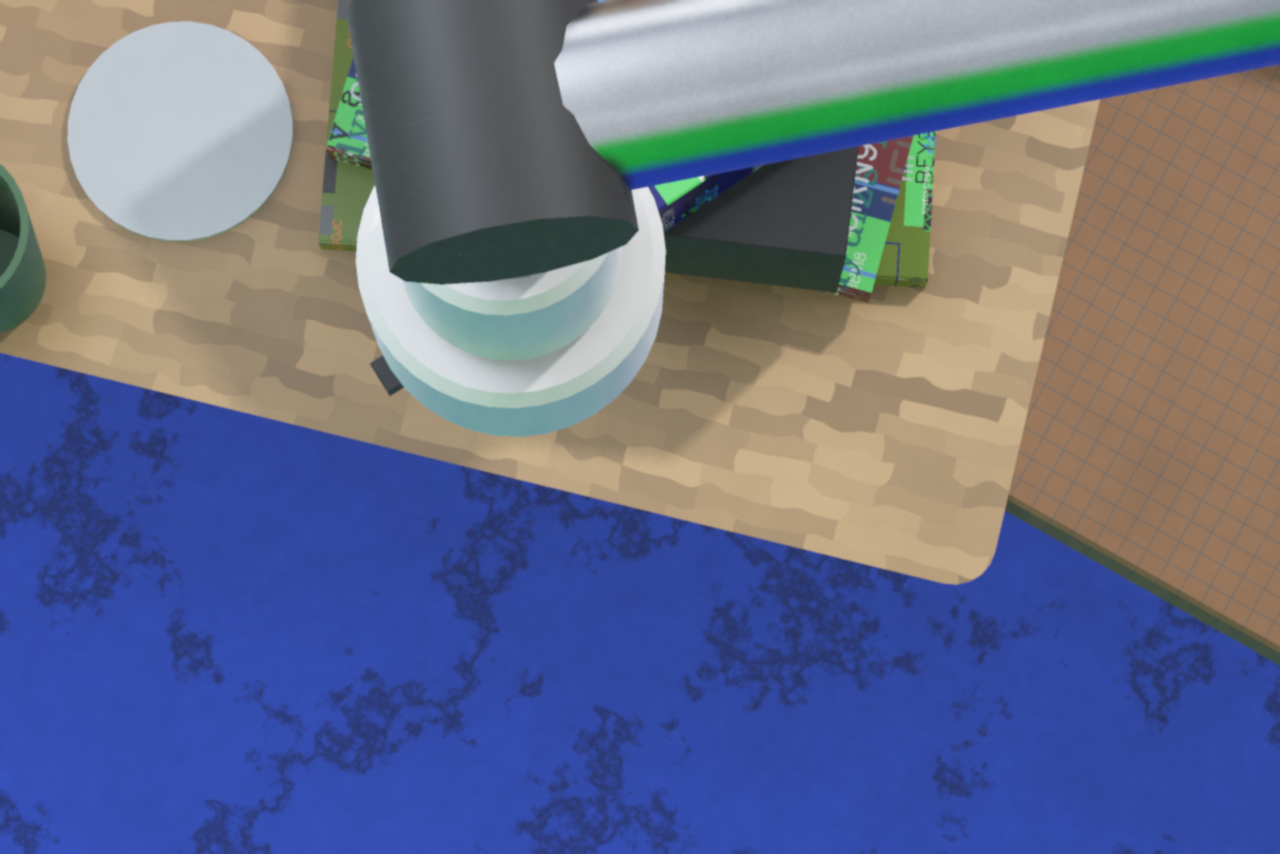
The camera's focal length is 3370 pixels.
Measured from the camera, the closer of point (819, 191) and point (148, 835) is point (819, 191).
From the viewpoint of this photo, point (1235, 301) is 1.4 meters away.
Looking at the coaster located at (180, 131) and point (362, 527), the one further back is point (362, 527).
